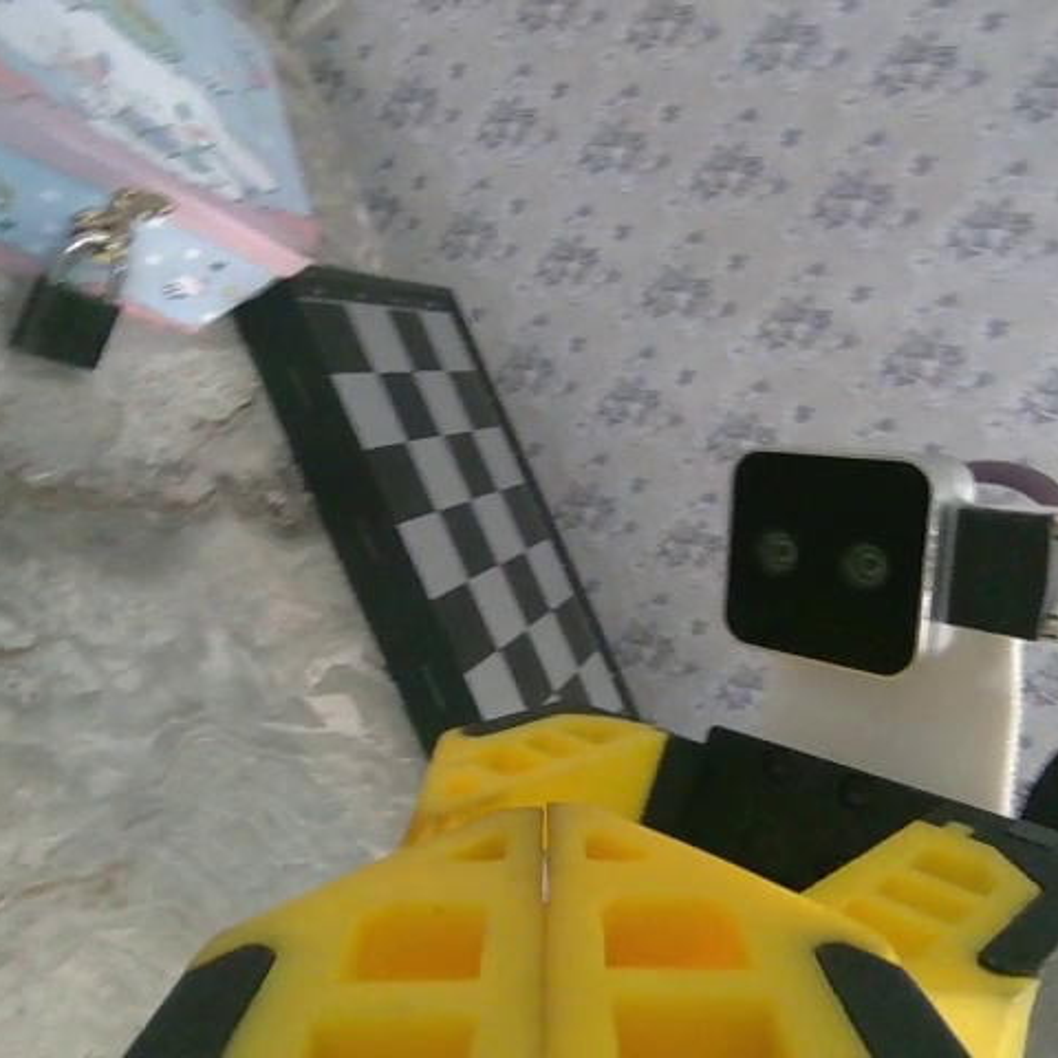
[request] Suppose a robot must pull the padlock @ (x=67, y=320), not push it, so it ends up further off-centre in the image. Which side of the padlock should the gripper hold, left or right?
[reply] left
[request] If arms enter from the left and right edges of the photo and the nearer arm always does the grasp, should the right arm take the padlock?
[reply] no
